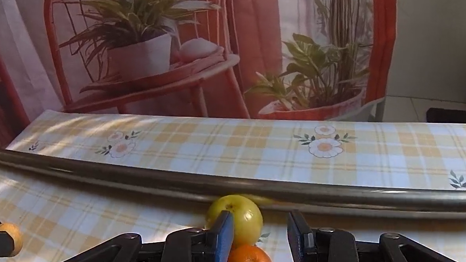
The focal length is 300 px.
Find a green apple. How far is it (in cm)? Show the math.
Position in the image: (247, 216)
Opposite edges: (213, 201), (259, 236)
Size in the image = √((259 - 213)² + (236 - 201)²) = 58 px
Real size ≈ 4.7 cm
Distance = focal length · real size / size in the image = 300 · 4.7 / 58 = 24.3 cm
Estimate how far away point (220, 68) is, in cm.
67.5
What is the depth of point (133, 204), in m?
0.294
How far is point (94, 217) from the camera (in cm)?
28.2
